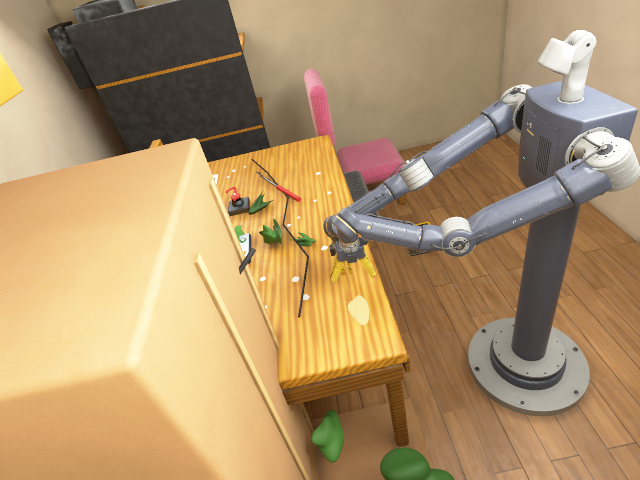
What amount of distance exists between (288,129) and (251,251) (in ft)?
9.097

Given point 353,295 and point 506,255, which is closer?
point 353,295

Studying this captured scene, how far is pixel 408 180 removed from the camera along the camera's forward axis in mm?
1491

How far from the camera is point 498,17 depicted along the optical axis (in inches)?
135.53

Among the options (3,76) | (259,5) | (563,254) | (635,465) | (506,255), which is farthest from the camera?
(259,5)

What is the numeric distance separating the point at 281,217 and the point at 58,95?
1971 millimetres

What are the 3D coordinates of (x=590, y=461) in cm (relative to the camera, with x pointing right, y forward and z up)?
(111.1, 169.5, -91.0)

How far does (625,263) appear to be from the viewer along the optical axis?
8.048ft

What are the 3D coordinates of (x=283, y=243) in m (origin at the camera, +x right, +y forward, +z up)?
(-0.178, 2.009, -0.017)

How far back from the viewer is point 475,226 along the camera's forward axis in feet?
4.031

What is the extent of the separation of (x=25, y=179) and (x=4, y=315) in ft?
1.933

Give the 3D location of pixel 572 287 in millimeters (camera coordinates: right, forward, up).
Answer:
(1463, 2391, -275)

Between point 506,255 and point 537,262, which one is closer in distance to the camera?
point 537,262

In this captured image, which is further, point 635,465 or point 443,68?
point 443,68

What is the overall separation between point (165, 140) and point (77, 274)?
8.561 ft

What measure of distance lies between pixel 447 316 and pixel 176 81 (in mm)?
2348

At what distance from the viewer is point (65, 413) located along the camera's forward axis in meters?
0.560

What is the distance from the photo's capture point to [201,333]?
0.783m

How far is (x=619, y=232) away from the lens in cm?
265.7

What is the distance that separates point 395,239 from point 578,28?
2.399m

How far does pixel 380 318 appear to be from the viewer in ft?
5.037

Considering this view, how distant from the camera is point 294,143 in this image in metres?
2.886

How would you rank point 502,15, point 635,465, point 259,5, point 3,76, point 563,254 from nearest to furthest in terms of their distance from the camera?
point 563,254 < point 635,465 < point 3,76 < point 259,5 < point 502,15
